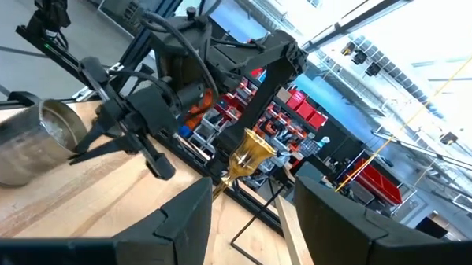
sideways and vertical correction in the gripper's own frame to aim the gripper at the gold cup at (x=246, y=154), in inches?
right: 0.1 inches, then down: 0.9 inches
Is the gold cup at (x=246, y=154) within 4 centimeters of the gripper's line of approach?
yes
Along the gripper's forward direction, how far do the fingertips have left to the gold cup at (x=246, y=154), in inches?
about 3.6 inches
